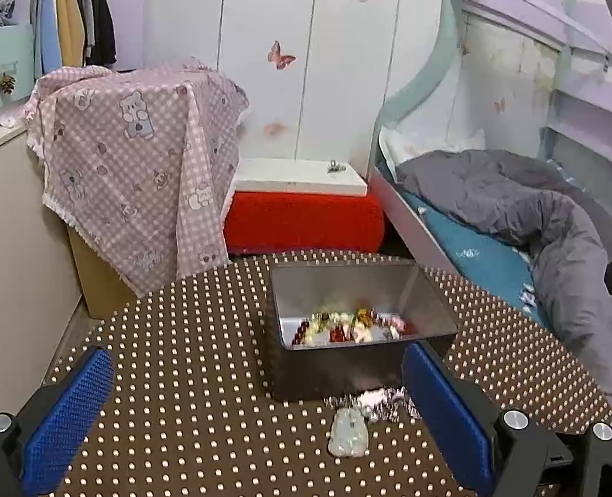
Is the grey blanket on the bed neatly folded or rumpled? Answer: Rumpled
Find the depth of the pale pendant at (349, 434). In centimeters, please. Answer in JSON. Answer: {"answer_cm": 23.8}
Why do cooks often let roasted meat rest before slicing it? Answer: Resting helps the meat keep more of its juices when it is cut.
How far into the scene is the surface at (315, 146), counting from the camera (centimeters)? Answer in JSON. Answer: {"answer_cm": 171.1}
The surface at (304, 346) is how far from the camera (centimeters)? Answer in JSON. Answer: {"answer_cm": 23.3}
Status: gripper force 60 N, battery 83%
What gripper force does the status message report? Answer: 60 N
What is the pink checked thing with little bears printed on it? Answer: It is a cloth draped over something like a box.
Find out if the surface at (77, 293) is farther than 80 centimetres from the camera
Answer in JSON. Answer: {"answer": true}
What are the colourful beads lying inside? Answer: A dark, open rectangular box
